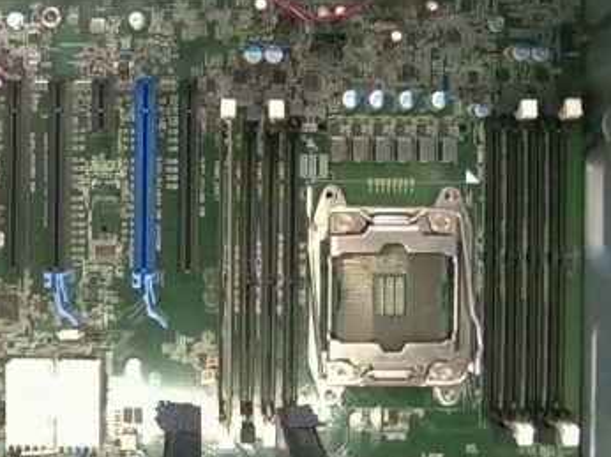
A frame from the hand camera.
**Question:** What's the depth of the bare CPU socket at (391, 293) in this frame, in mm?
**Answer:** 339

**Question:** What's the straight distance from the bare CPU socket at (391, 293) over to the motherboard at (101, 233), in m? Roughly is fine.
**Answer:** 0.14

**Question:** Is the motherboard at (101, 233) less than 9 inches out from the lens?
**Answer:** nope

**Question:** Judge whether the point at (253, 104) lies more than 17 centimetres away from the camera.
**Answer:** yep

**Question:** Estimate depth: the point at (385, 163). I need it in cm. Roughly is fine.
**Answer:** 34

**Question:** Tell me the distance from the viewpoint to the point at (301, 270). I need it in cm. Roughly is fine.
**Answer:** 33

